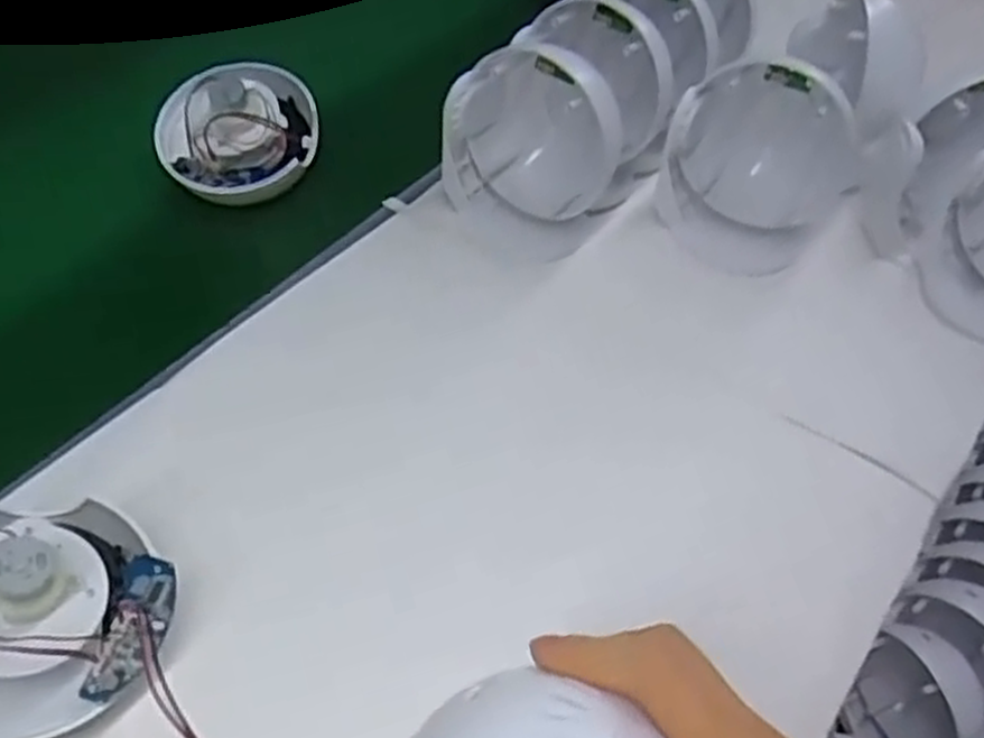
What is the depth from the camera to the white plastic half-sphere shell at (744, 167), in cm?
57.7
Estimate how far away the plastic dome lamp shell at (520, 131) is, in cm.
58.2
